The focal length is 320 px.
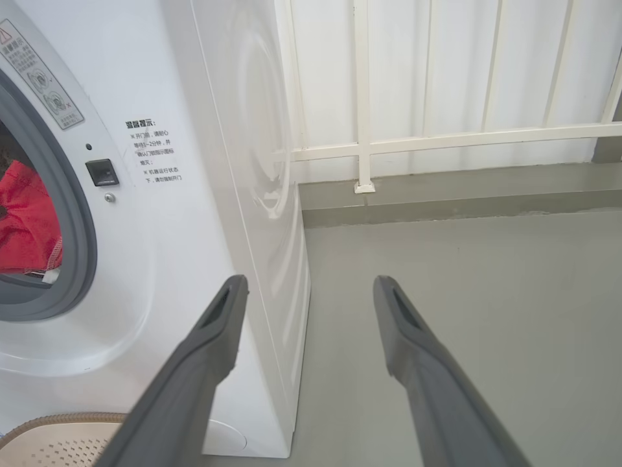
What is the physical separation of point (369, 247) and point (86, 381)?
693 millimetres

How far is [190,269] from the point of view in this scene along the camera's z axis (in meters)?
0.27

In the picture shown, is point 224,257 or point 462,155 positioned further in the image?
point 462,155

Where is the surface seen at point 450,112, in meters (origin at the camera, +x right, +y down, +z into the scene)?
(0.443, -0.385, 1.018)

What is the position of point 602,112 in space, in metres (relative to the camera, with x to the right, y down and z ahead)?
(0.955, -0.397, 1.033)

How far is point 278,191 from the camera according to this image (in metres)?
0.44

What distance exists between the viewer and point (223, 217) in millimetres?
252

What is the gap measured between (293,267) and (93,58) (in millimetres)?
383

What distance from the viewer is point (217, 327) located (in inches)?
3.15

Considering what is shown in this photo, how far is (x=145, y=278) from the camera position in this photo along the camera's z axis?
294 mm

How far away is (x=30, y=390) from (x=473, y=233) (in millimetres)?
979

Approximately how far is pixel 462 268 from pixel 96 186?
0.75m

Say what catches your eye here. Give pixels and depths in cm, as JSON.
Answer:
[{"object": "low grey kerb", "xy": [501, 194], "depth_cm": 96.2}, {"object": "white railing", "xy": [468, 135], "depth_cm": 97.1}]

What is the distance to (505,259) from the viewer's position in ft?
2.56

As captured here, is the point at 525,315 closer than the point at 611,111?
Yes

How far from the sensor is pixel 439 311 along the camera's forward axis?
2.162 feet

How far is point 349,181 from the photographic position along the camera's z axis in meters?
1.11

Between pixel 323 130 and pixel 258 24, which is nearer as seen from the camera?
pixel 258 24
